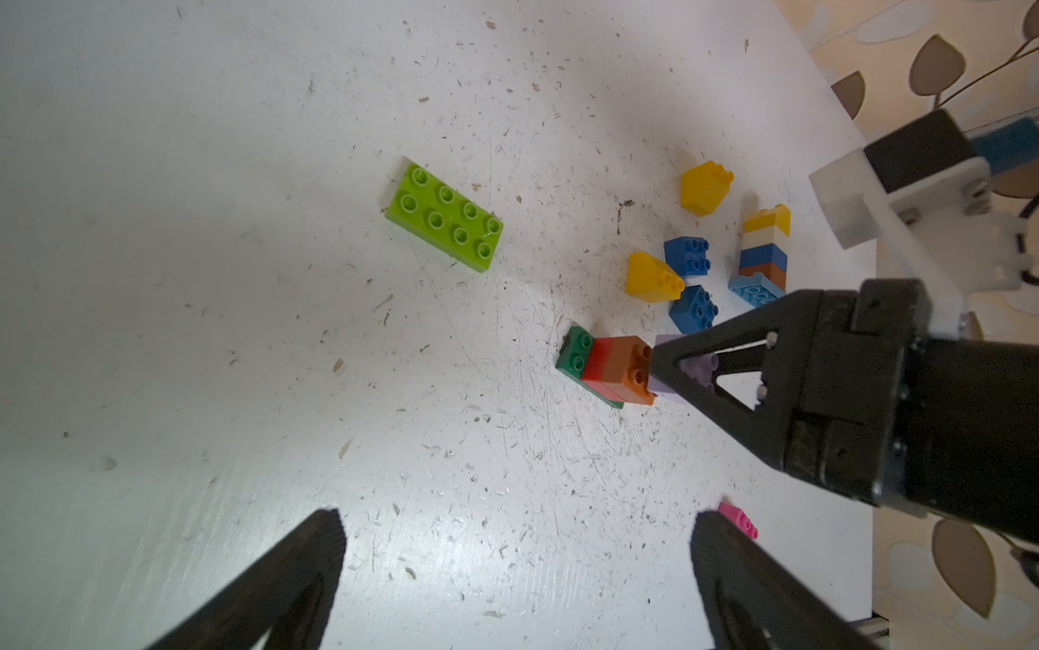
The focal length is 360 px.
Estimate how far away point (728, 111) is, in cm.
39.3
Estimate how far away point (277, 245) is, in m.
0.172
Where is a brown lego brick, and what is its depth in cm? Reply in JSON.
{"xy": [777, 276], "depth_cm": 36.1}
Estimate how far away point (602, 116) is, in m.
0.292
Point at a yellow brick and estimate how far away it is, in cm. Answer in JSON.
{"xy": [655, 283], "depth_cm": 27.8}
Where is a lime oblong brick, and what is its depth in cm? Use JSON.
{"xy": [431, 210], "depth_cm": 20.2}
